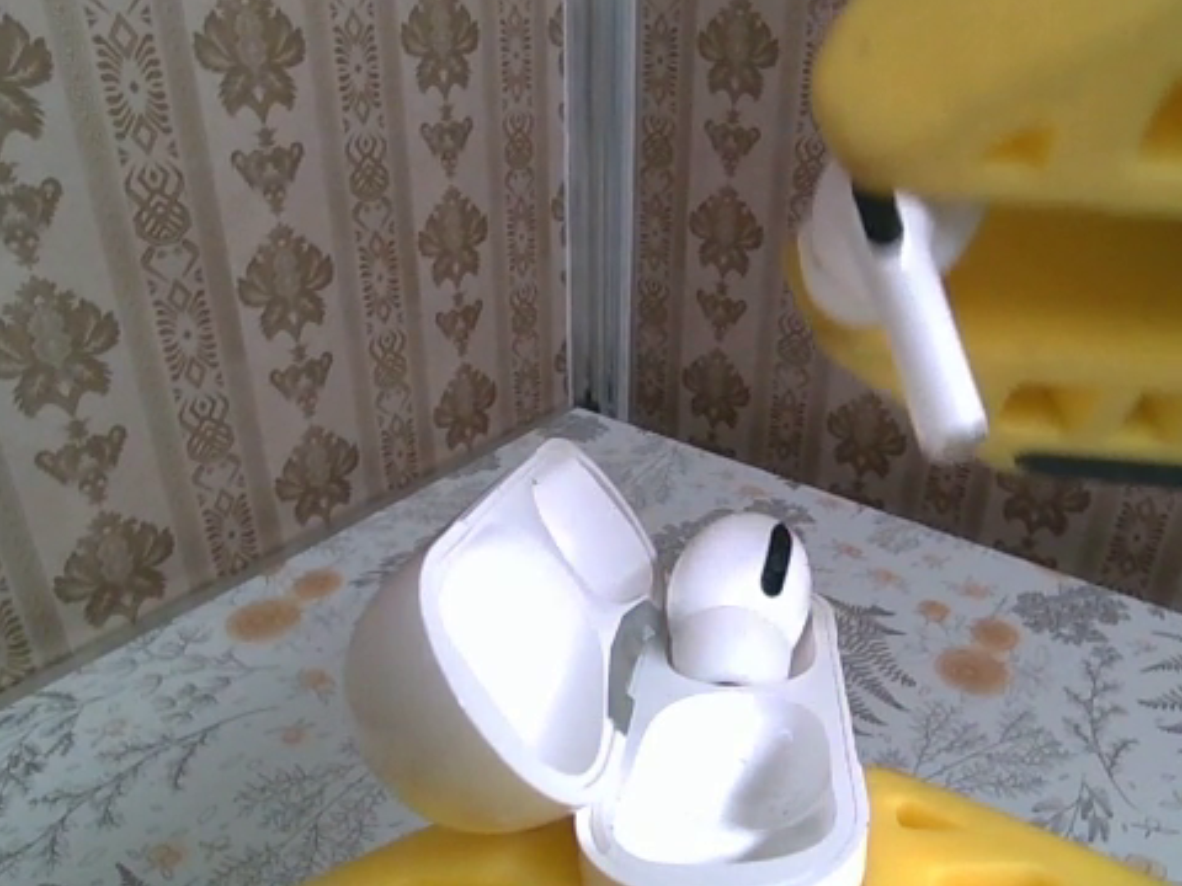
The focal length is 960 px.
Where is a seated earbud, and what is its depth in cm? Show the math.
Pixel: (739, 589)
Edges: (668, 598), (811, 598)
Apparent span = 811 - 668 = 143 px
True span ≈ 1.5 cm
Distance from the camera = focal length × true span / apparent span = 960 × 1.5 / 143 = 10.1 cm
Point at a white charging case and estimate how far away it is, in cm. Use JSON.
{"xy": [515, 695], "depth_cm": 6.6}
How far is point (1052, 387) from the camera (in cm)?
11.0
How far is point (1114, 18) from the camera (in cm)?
6.4
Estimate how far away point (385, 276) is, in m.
0.662
